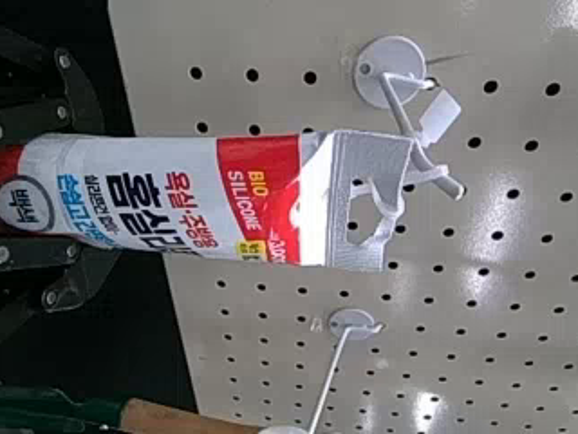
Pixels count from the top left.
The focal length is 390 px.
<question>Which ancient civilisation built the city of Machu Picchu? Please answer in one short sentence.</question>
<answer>Machu Picchu was built by the Inca civilisation.</answer>
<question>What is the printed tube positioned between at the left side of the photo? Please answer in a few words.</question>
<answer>Between the dark gripper fingers.</answer>
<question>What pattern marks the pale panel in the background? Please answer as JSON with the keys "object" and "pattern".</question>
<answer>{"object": "pale panel", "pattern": "regular rows of dark round holes"}</answer>
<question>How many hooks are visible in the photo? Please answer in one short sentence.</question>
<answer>There are two hooks visible.</answer>
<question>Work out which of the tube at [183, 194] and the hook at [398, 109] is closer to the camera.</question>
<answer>tube</answer>
